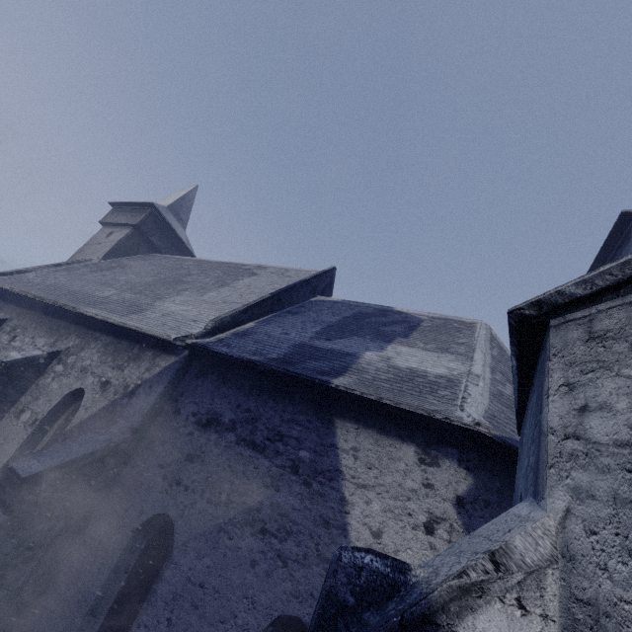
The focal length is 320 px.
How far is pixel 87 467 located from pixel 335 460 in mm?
4672

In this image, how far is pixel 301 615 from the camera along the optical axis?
4305 mm

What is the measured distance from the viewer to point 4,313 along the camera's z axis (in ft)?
37.7

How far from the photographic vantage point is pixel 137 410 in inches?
270

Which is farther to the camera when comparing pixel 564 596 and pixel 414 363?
pixel 414 363

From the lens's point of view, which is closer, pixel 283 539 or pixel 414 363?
pixel 283 539

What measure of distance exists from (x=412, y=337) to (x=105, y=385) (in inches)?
305

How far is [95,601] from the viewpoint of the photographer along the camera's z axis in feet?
17.3

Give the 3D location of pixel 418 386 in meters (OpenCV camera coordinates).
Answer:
(1.89, 1.31, 5.84)

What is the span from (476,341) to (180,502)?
7.53 m

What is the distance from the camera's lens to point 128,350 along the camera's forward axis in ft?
26.6

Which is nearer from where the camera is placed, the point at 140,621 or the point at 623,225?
the point at 140,621

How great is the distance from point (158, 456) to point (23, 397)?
4941 millimetres

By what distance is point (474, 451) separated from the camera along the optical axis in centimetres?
492

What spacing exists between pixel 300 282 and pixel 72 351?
7.09m

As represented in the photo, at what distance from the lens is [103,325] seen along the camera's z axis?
359 inches

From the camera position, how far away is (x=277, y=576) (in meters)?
4.64

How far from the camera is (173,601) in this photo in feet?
16.0

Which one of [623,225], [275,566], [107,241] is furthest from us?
[107,241]

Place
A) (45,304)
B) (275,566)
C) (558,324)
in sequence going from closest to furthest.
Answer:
1. (558,324)
2. (275,566)
3. (45,304)

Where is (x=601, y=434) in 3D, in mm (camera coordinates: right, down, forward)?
(1636, 675, 1809)

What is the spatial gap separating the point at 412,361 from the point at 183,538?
17.7ft

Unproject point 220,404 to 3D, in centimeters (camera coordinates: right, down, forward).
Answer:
(-202, 187, 669)
